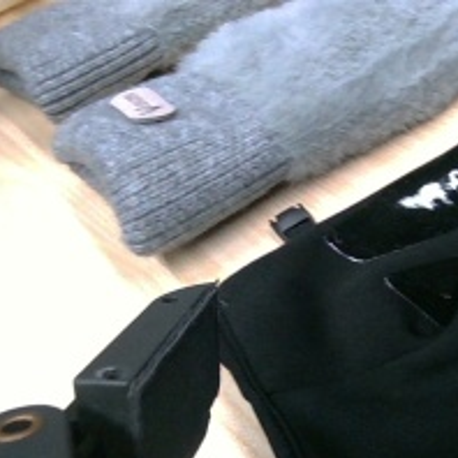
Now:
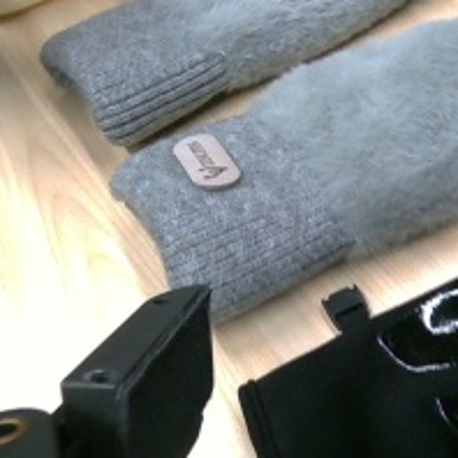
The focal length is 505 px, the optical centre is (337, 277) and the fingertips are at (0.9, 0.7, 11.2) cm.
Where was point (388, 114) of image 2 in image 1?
[309, 43]
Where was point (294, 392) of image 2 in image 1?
[246, 290]
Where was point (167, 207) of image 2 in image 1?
[106, 138]
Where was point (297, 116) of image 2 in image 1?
[226, 61]
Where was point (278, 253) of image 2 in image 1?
[219, 171]
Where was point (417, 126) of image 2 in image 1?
[337, 48]
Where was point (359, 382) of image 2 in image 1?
[310, 277]
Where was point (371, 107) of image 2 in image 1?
[293, 41]
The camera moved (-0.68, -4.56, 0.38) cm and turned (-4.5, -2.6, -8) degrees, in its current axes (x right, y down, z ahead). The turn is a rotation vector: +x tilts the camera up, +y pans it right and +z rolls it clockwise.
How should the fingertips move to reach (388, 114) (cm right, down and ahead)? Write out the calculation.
In image 1: (309, 43)
Lens distortion: small
Without the rotation = (309, 43) rotated by (4.5, 2.6, 8) degrees = (368, -7)
Shift in y = -7 - 114 = -121 px
Pixels from centre = -7 - 277 = -284 px
Depth = (focal length * move down - pixels from centre * move ahead) / shift = (505 * (-4.56) - (-284) * 0.38) / (-121) = (-2302.8 - (-107.92)) / (-121) = -2194.88 / (-121) = 18.1 cm
Right of the camera = (x - centre x) * depth / focal length = (388 - 337) * 18.1 / 505 = 1.8 cm
Down from the camera = (y - centre y) * depth / focal length = (114 - 277) * 18.1 / 505 = -5.8 cm
Offset = (right, down, depth) - fingertips = (1.8, -5.8, 18.1) - (0.9, 0.7, 11.2) = (0.9, -6.5, 6.9) cm
Between the fingers? no
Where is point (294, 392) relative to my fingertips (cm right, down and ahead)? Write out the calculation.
In image 1: (246, 290)
Lens distortion: small
Without the rotation = (246, 290) rotated by (4.5, 2.6, 8) degrees = (271, 239)
Shift in y = 239 - 392 = -153 px
Pixels from centre = 239 - 277 = -38 px
Depth = (focal length * move down - pixels from centre * move ahead) / shift = (505 * (-4.56) - (-38) * 0.38) / (-153) = (-2302.8 - (-14.44)) / (-153) = -2288.36 / (-153) = 15.0 cm
Right of the camera = (x - centre x) * depth / focal length = (294 - 337) * 15.0 / 505 = -1.3 cm
Down from the camera = (y - centre y) * depth / focal length = (392 - 277) * 15.0 / 505 = 3.4 cm
Offset = (right, down, depth) - fingertips = (-1.3, 3.4, 15.0) - (0.9, 0.7, 11.2) = (-2.2, 2.7, 3.8) cm
Between the fingers? no
